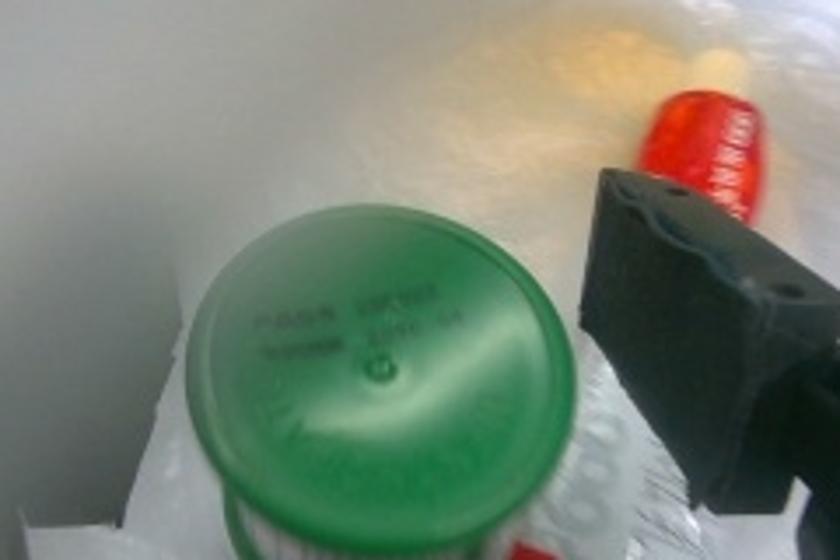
If paint floods the photo upward from the bottom, does the red cap near (701, 152) stay clear of it longer than the green cap near (383, 372)? -> yes
Slicing the image top to bottom at a point between the red cap near (701, 152) and the green cap near (383, 372), would the green cap near (383, 372) be in the left or right half? -> left
Split the photo with one vertical cut so the green cap near (383, 372) and the red cap near (701, 152) land in different parts: is the green cap near (383, 372) in the left or right part? -> left
Which of the green cap near (383, 372) or the red cap near (701, 152) would a ball rolled straight from the camera at constant speed hit first, if aimed at each in turn? -> the green cap
Does reaching the green cap near (383, 372) with the camera take a longer move than reaching the red cap near (701, 152)? -> no
